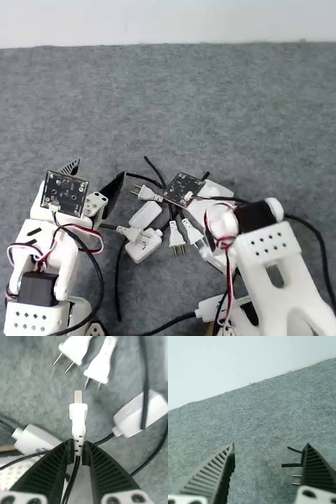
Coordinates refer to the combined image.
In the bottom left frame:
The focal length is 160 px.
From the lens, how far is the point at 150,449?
19.1 centimetres

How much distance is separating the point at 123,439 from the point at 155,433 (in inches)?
1.48

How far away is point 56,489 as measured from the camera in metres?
0.090

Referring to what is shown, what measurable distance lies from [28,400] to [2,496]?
0.385 feet

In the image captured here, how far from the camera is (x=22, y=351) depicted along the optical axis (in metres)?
0.153

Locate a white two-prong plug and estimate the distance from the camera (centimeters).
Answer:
(77, 418), 12.6 centimeters

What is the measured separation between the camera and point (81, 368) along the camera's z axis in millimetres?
156

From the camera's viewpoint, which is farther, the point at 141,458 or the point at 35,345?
the point at 141,458

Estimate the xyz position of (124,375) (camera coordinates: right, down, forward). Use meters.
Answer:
(0.040, -0.045, 0.157)

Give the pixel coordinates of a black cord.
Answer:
(144, 388)

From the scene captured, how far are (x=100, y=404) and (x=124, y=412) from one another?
0.028 metres

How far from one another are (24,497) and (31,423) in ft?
0.398

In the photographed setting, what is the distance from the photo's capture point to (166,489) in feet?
0.712

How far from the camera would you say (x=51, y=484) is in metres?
0.088

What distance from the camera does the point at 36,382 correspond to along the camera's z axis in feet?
0.540

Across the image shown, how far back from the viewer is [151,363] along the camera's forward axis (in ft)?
0.497

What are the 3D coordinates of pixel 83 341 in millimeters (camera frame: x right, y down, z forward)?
(-1, -68, 138)

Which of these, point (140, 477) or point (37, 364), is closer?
point (37, 364)

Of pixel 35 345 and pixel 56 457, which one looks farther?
pixel 35 345

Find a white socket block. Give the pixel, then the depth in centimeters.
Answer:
(139,414), 14.6 centimeters
